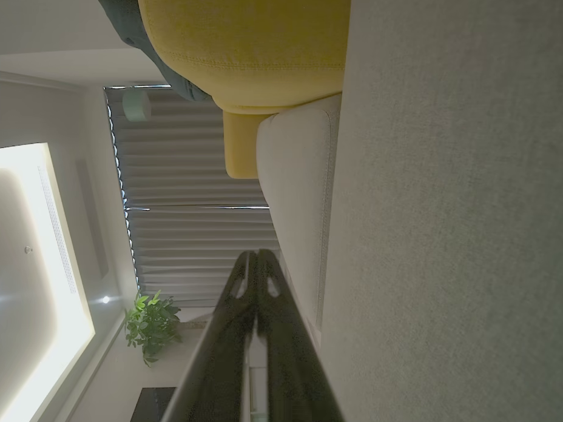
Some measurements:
How big is the depth gap between the point at (34, 193) and the point at (505, 235) (m)? Answer: approximately 2.4 meters
Is the point at (339, 333) nearer the camera than the point at (113, 337), or is it the reverse? Answer: the point at (339, 333)
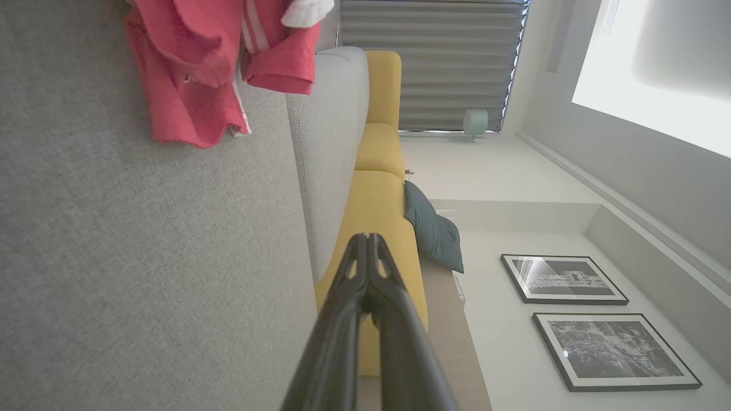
How big is the depth gap between the point at (421, 35) and the point at (298, 136) (m)? Answer: approximately 2.6 meters
Is the point at (383, 176) nearer the camera than the point at (340, 97), or is it the reverse? Answer: the point at (340, 97)
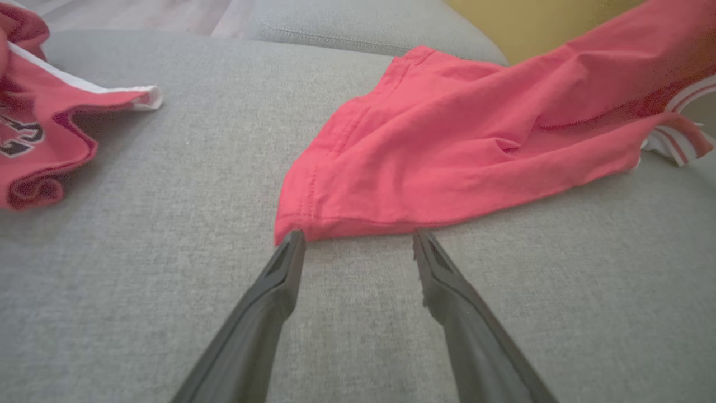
Is the point at (295, 337) nearer the camera than the point at (108, 156), or is it the reverse? Answer: the point at (295, 337)
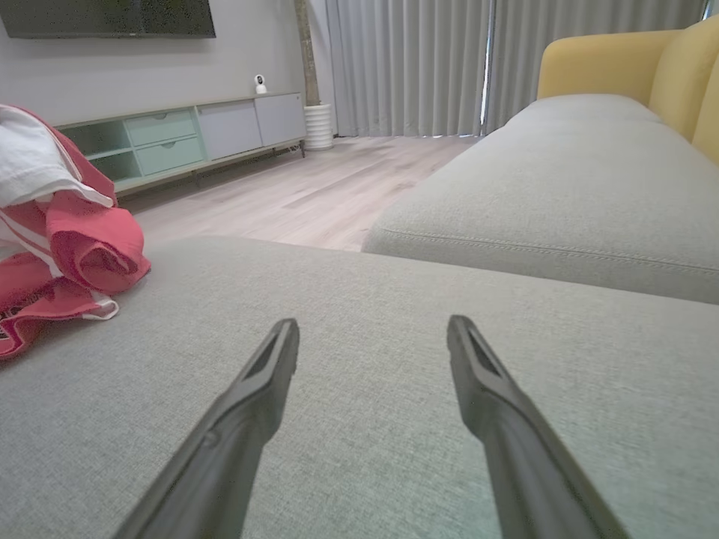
Is the point at (496, 22) nearer the camera than the point at (585, 426), or is it the reverse? Answer: the point at (585, 426)
